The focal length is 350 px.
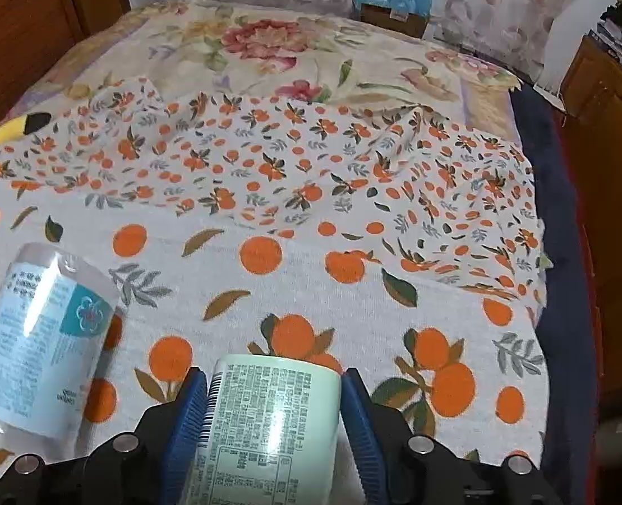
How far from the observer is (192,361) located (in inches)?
5.61

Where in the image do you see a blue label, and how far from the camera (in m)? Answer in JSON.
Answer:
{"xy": [39, 340], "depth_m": 0.093}

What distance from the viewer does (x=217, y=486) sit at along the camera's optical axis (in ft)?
0.254

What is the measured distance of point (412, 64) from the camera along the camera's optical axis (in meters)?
0.851

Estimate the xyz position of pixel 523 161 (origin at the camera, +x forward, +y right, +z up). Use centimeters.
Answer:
(66.4, 48.6, 21.8)

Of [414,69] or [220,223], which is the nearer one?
[220,223]

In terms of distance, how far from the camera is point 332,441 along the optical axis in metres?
0.096

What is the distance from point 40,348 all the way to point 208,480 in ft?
0.250

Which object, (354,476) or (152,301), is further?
(152,301)

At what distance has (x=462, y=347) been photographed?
0.157 meters

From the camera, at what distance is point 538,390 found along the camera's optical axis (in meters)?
0.147

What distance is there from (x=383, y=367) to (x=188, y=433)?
3.78 inches

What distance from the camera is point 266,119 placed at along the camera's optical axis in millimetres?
646

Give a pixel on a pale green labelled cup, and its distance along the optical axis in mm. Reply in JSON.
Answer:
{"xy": [269, 435], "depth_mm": 88}

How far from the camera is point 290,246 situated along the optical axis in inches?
6.97

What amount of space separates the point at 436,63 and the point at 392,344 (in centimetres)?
101.5

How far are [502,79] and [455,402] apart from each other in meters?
1.144

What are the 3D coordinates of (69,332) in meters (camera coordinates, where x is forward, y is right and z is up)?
(0.103, -0.089, -0.028)

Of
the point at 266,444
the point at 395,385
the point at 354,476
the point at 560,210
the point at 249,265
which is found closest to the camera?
the point at 266,444
